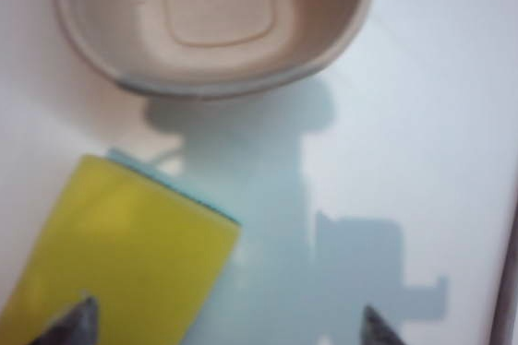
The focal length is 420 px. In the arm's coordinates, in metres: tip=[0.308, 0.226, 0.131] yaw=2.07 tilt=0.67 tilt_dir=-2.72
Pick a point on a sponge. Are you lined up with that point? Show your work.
Sponge: at (126, 242)
Spot straight below the gripper: (238, 251)
Offset right in the picture ~ -0.042 m
Offset up in the picture ~ 0.008 m
Picture right, in the arm's axes = (cos(yaw), sin(yaw)) = (cos(2.07), sin(2.07)) = (-0.479, 0.878)
Picture up, in the arm's axes = (-sin(yaw), cos(yaw)) = (-0.878, -0.479)
Move = offset right * picture right + offset up * picture up = -0.042 * (-0.479, 0.878) + 0.008 * (-0.878, -0.479) = (0.013, -0.041) m
Target = tip + move = (0.308, 0.226) + (0.013, -0.041) = (0.321, 0.185) m
Distance to move = sqrt(0.013**2 + (-0.041)**2) = 0.043 m
Lined up (within 0.02 m)? 0.043 >= 0.02, so no
